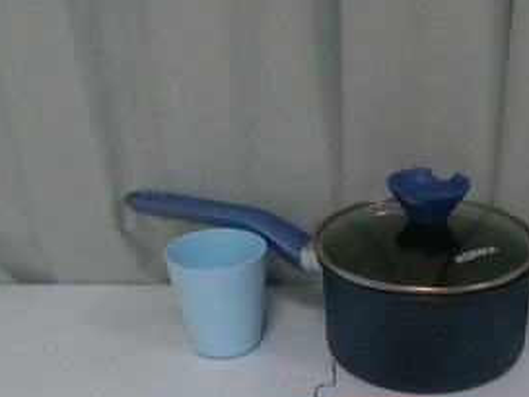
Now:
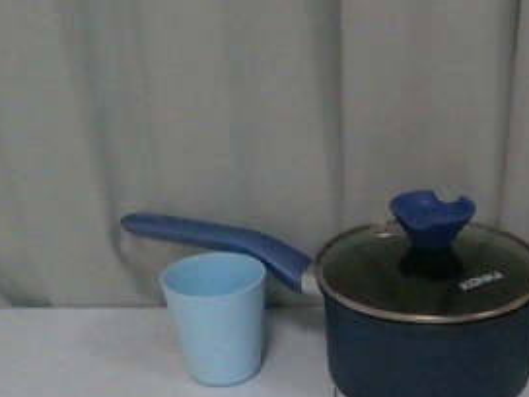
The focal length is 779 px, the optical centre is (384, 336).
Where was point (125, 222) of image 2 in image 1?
[128, 200]
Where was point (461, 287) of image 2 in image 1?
[456, 260]
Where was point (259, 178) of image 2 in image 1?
[260, 156]
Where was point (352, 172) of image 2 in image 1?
[351, 151]
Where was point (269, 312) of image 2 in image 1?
[270, 287]
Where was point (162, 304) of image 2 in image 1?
[165, 280]
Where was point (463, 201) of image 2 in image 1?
[458, 178]
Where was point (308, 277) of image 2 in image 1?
[307, 252]
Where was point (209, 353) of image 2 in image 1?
[211, 325]
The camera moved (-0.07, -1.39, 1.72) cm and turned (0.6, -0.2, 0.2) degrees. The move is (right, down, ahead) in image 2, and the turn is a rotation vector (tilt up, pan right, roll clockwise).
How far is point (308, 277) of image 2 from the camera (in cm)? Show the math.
Match in image 1: (307, 252)
Lens distortion: small
With the camera's turn undone = (307, 252) rotated by (-0.6, 0.2, -0.2) degrees = (310, 261)
Parallax in y = 261 - 277 = -16 px
Pixels from centre = 261 - 336 = -75 px
Depth = (focal length * move down - pixels from centre * move ahead) / parallax = (779 * (-1.39) - (-75) * 1.72) / (-16) = (-1082.81 - (-129)) / (-16) = -953.81 / (-16) = 59.6 cm
